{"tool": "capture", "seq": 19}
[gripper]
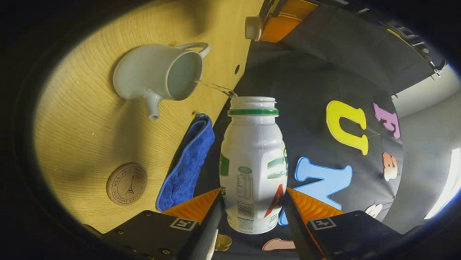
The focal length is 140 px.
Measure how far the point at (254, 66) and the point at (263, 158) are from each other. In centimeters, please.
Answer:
65 cm
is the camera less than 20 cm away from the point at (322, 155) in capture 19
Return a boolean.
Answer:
False
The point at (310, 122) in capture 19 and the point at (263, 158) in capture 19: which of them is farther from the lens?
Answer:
The point at (310, 122) in capture 19
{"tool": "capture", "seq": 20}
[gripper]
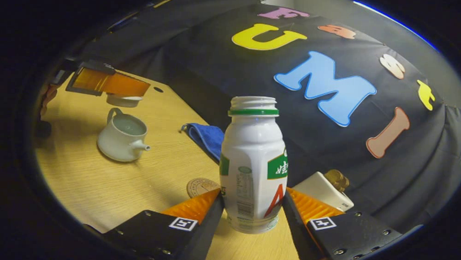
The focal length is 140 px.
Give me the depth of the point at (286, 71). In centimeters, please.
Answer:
49 cm
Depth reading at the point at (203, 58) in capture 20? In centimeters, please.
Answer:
61 cm
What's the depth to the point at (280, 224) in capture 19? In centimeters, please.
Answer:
38 cm
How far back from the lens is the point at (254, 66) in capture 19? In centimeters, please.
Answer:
62 cm
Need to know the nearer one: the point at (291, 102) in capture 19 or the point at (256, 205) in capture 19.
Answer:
The point at (256, 205) in capture 19
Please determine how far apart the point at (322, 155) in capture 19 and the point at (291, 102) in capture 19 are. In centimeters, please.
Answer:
30 cm
